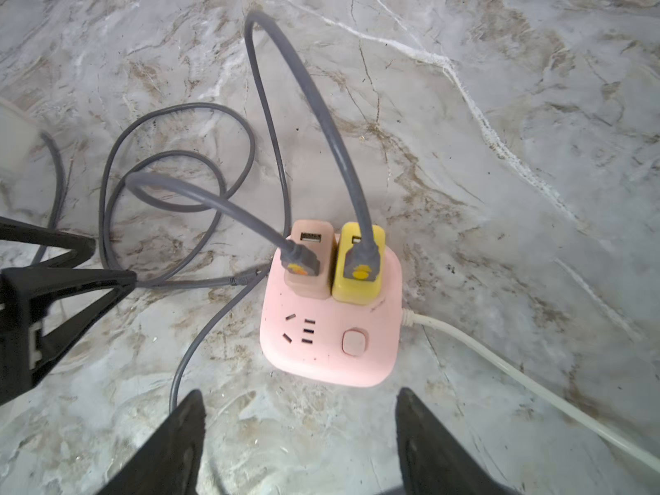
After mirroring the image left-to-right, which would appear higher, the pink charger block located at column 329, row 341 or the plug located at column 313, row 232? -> The plug
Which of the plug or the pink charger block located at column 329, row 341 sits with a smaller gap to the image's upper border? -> The plug
